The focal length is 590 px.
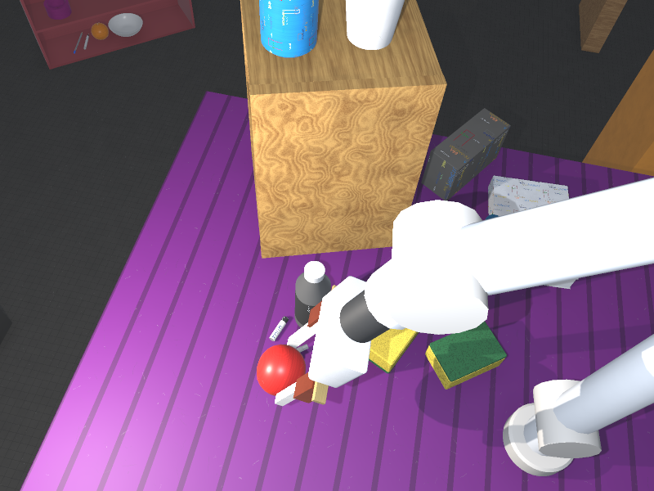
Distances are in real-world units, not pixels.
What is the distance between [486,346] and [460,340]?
40 millimetres

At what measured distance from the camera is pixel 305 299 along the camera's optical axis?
2.842ft

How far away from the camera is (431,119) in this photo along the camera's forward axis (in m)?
0.787

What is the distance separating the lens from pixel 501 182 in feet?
3.614

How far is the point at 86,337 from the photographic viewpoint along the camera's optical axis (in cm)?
192.3

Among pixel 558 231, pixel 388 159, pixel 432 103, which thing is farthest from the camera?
pixel 388 159

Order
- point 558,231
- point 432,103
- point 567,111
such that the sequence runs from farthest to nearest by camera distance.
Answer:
point 567,111 → point 432,103 → point 558,231

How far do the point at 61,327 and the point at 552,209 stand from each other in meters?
1.863

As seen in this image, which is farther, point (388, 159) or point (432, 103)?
point (388, 159)

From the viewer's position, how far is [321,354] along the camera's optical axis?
0.585 meters

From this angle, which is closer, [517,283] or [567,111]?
[517,283]

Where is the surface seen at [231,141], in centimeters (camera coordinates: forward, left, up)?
(116.4, 18.9, 20.5)

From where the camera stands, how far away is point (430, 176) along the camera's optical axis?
110.1 centimetres

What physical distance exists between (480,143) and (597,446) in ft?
1.829

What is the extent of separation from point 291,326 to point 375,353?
14.8 centimetres

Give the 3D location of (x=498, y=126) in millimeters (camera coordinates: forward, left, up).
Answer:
(1099, -321, 223)

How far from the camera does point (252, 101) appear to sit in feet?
2.352

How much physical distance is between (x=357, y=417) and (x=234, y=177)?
0.506 meters

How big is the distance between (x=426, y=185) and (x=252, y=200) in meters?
0.334

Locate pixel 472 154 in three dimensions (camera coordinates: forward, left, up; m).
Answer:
(1.057, -0.262, 0.164)

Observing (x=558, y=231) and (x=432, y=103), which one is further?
(x=432, y=103)

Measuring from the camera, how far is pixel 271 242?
984 millimetres

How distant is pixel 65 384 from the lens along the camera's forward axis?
1835mm
